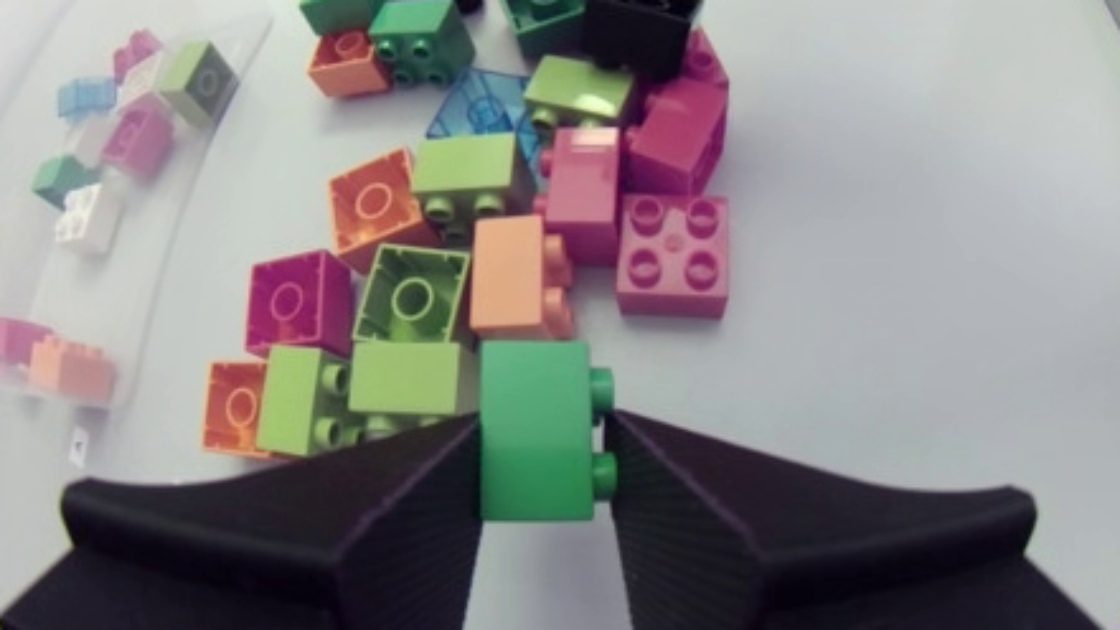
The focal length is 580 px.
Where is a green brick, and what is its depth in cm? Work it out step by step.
Position in the image: (537, 428)
Edges: (548, 341), (548, 519)
Span in the image = 519 - 341 = 178 px
Actual span: about 3.2 cm
Depth = focal length * actual span / span in the image = 580 * 3.2 / 178 = 10.4 cm
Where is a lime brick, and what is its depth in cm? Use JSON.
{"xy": [405, 384], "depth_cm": 14.6}
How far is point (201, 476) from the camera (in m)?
0.180
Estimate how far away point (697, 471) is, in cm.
6.3
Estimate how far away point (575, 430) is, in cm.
9.9
